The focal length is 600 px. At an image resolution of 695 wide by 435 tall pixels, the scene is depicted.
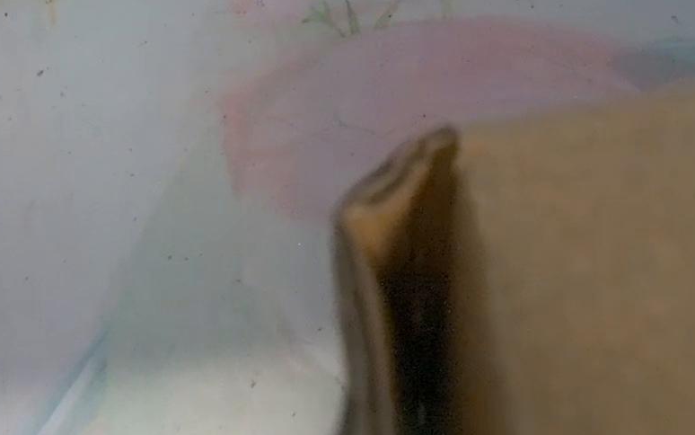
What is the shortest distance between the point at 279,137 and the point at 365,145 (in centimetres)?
2.7

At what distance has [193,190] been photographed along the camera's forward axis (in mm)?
194

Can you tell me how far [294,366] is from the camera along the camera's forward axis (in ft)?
0.60

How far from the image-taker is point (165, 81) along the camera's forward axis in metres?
0.20

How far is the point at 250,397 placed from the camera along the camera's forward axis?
0.600 feet

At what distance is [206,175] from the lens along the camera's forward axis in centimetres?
19.4

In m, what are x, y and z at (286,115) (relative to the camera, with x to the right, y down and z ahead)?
(-0.018, -0.031, 0.196)

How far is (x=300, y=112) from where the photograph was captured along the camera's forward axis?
7.70 inches

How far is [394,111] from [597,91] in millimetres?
69

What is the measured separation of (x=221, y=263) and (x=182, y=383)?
3.3 centimetres

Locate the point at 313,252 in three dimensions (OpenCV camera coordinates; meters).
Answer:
(-0.009, 0.009, 0.188)

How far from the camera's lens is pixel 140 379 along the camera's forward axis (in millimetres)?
186

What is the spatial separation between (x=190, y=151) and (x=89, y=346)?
0.194 feet

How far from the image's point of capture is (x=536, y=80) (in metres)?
0.19

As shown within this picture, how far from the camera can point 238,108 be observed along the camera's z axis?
197mm

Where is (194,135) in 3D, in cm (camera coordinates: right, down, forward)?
(-4.6, -2.5, 19.6)
